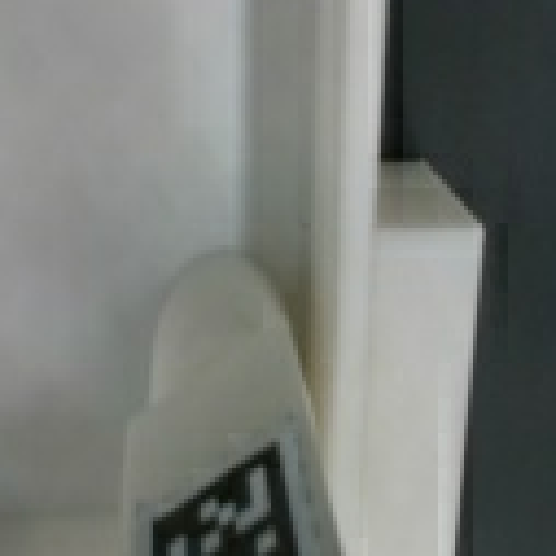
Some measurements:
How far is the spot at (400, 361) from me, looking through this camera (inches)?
5.2 inches

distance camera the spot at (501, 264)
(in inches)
6.5 inches

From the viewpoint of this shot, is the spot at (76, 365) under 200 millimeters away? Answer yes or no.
Yes

